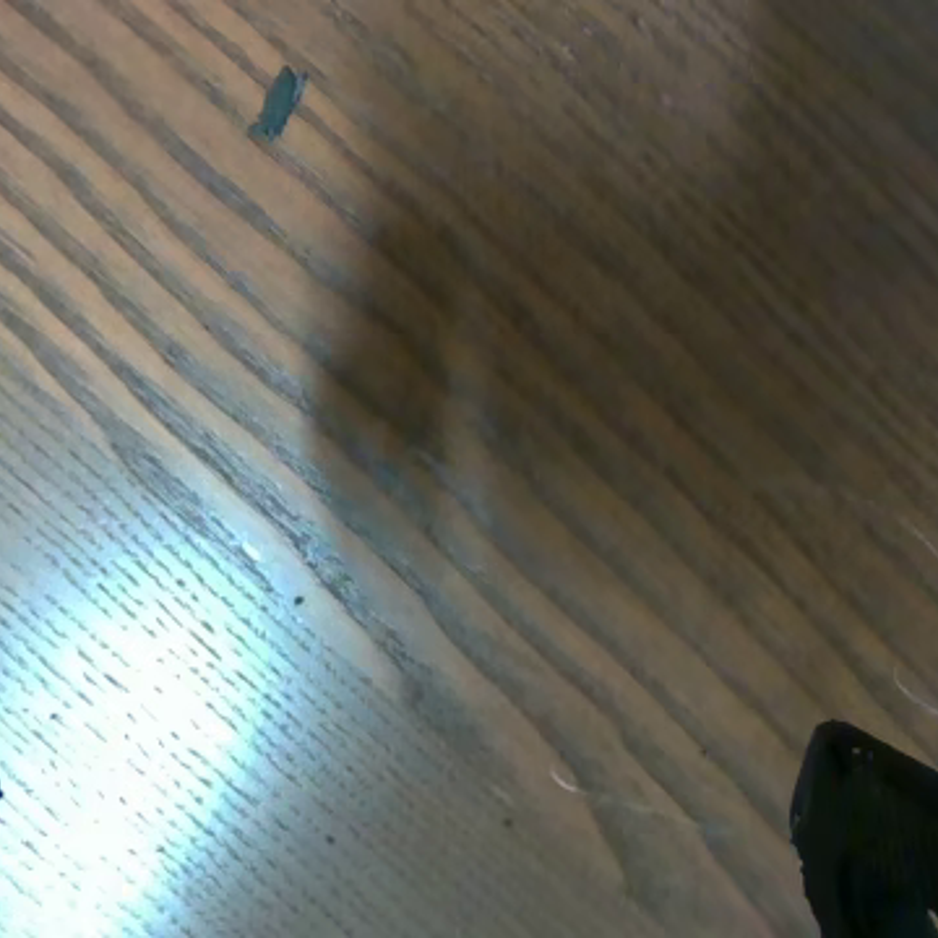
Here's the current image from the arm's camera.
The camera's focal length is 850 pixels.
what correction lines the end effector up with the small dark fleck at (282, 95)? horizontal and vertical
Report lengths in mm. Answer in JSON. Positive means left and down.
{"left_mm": 18, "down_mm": -66}

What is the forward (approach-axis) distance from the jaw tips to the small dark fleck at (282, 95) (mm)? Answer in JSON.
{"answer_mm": 108}

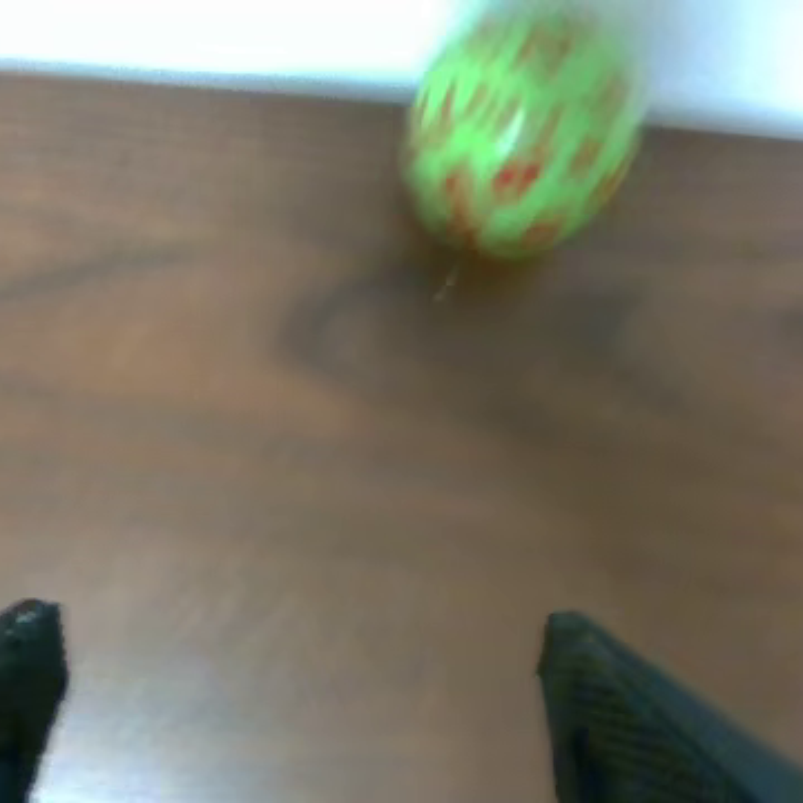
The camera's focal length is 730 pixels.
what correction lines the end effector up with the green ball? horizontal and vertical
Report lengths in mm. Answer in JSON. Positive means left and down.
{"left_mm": -58, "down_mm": -59}

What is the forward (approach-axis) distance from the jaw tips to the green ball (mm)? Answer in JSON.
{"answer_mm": 128}

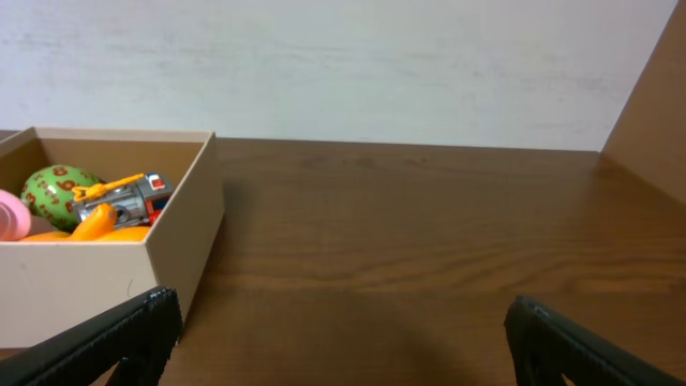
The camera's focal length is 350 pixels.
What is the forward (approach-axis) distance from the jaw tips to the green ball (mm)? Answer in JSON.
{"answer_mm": 220}

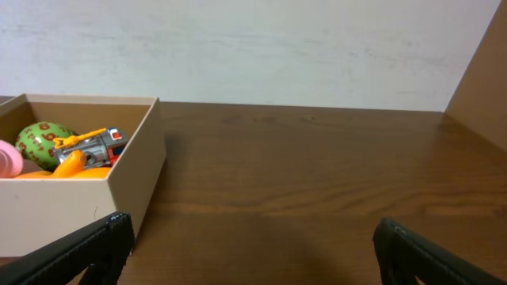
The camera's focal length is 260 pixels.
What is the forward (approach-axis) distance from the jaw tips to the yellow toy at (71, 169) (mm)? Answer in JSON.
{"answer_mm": 168}

